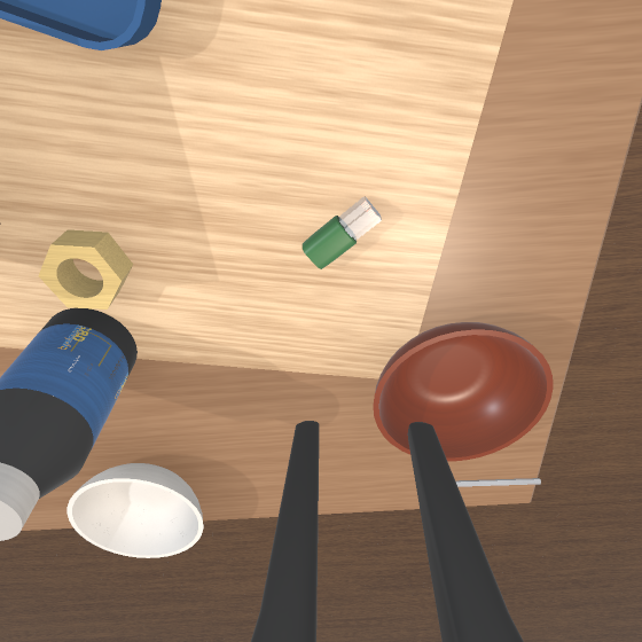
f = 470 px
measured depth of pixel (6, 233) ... 21.9 centimetres.
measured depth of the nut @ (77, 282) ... 22.5 centimetres.
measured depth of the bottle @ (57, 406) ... 19.1 centimetres.
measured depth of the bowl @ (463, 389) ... 27.0 centimetres.
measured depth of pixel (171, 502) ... 32.5 centimetres.
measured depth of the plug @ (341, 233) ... 20.8 centimetres.
